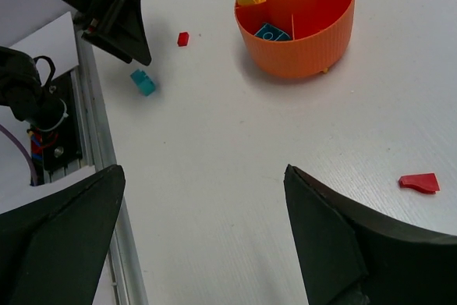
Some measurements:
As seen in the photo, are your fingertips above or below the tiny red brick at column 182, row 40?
In the photo, the fingertips are below the tiny red brick at column 182, row 40.

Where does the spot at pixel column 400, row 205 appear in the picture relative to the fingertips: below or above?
The spot at pixel column 400, row 205 appears below the fingertips in the picture.

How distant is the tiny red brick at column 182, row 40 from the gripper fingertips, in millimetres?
Looks like 440 mm.

